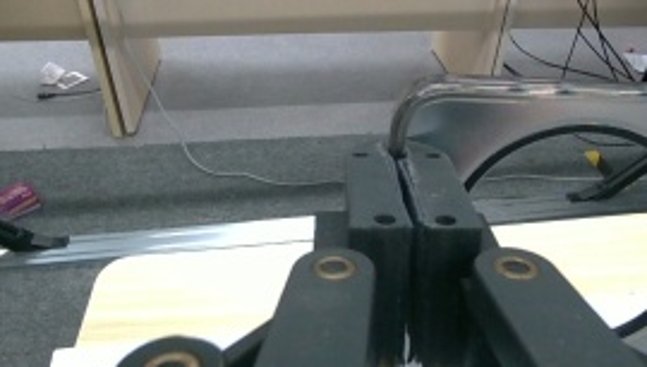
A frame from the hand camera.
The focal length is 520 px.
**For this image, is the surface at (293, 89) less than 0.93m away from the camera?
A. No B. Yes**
A.

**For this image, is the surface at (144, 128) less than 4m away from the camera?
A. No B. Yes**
B.

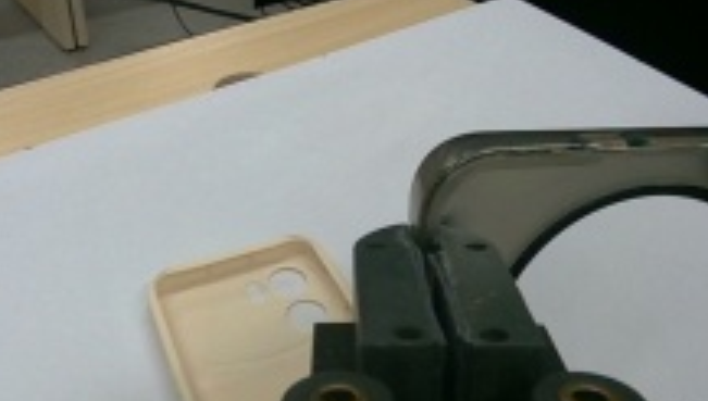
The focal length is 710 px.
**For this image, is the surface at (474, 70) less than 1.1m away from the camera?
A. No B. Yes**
B.

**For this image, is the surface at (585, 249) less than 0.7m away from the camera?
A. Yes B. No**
A.

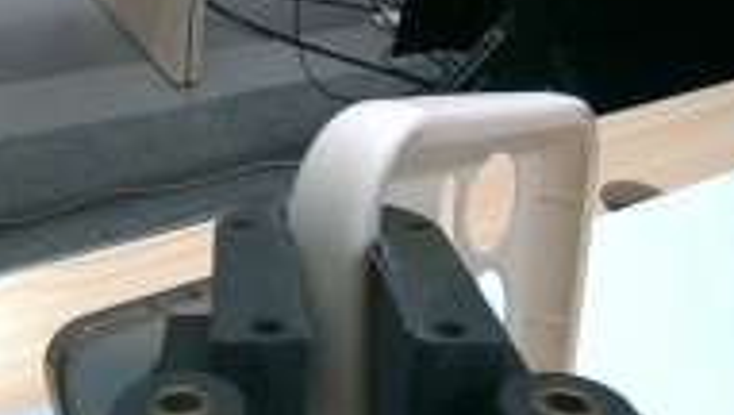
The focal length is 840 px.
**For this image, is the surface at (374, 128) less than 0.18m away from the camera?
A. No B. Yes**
B.

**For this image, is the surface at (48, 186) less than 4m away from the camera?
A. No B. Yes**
B.

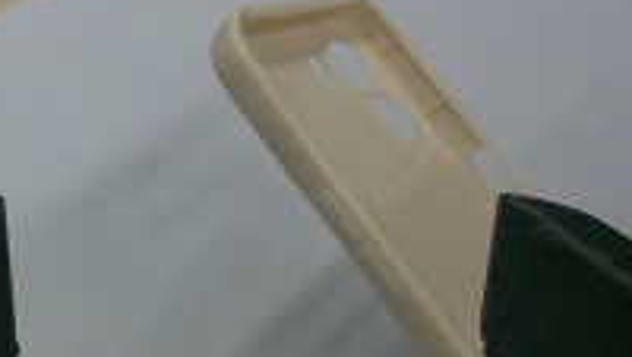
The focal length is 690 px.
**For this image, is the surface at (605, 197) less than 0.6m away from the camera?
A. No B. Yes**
B.

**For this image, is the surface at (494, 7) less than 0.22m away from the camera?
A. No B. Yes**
A.

